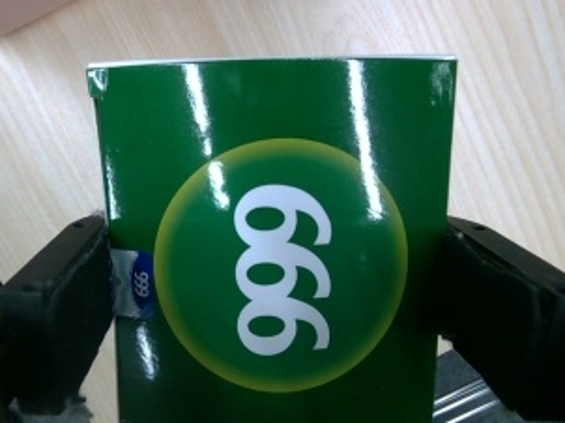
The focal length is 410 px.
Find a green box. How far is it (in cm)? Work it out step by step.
Location: (275, 158)
Edges: (113, 245), (434, 245)
Apparent size = 434 − 113 = 321 px
Real size ≈ 6.7 cm
Depth = focal length × real size ÷ apparent size = 410 × 6.7 ÷ 321 = 8.6 cm
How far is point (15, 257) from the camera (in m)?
0.246
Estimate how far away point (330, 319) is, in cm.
8.4
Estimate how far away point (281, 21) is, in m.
0.235
